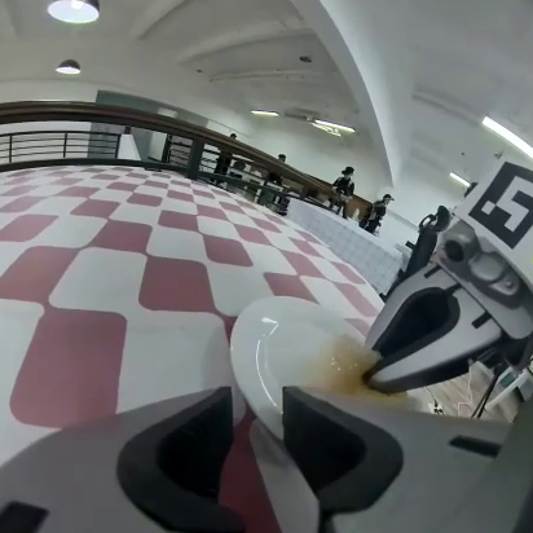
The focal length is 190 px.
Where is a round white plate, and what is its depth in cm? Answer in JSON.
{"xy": [278, 337], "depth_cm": 15.8}
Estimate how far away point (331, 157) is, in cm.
453.9
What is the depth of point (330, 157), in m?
4.558
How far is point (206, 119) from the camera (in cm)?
439.6
